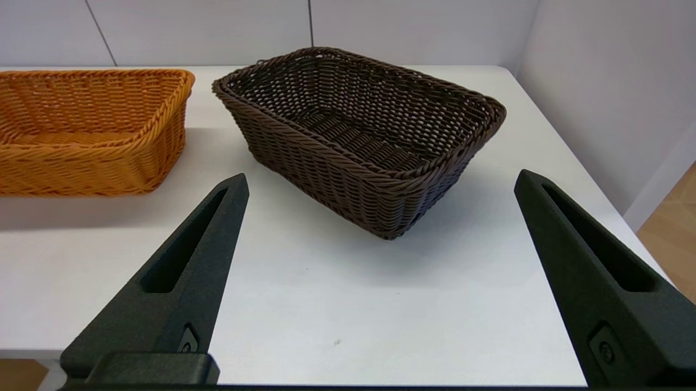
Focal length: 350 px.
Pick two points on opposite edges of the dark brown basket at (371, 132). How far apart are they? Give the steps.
Actual span ≈ 21.0 cm
Edges: (302, 190), (383, 63)
Apparent span = √((383 − 302)² + (190 − 63)²) = 151 px
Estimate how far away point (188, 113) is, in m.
0.630
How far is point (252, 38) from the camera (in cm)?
72.5
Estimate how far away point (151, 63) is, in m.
0.768
